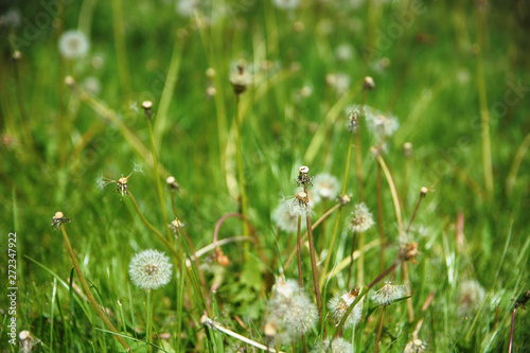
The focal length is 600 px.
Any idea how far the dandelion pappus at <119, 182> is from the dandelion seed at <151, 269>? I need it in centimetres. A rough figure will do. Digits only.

10

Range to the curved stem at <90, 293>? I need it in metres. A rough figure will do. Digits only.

0.54

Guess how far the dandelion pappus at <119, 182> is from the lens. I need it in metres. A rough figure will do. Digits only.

0.52

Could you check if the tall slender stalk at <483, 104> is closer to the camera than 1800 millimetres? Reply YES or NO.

YES.

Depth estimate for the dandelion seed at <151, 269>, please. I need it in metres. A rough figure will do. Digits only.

0.57

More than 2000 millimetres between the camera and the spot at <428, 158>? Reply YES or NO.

NO.

